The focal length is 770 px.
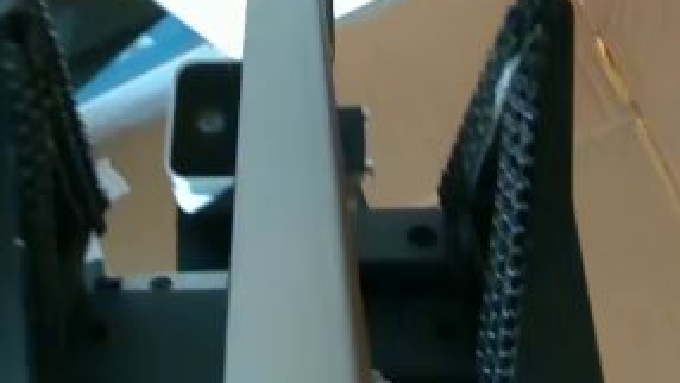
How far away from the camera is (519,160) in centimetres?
12.4

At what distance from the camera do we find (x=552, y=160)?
0.124 m

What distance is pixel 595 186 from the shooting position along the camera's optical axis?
29.63 inches

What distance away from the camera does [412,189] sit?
782mm

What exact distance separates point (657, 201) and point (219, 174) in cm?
62.2

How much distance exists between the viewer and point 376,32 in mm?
801

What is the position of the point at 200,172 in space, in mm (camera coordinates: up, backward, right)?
(5, -211, -39)

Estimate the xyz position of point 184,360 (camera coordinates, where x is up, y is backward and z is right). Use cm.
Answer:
(-3.3, -15.1, -3.1)

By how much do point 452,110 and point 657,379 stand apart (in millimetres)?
310

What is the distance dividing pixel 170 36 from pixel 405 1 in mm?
251

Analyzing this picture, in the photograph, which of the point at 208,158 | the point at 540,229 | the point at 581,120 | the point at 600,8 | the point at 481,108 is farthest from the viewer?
the point at 581,120

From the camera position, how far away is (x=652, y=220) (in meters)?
0.740

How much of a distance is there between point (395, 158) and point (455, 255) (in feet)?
2.023

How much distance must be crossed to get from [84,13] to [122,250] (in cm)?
27.3

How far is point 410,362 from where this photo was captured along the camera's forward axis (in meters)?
0.169

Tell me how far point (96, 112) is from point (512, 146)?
814mm

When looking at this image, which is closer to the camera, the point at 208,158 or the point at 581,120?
the point at 208,158

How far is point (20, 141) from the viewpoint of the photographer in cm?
13.3

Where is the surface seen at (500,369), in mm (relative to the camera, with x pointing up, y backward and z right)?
(-31, -140, 28)

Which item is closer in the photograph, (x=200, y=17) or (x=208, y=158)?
(x=208, y=158)

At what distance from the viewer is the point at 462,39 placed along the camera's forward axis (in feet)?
2.550

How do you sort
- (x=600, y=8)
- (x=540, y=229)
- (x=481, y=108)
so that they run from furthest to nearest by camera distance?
(x=600, y=8)
(x=481, y=108)
(x=540, y=229)
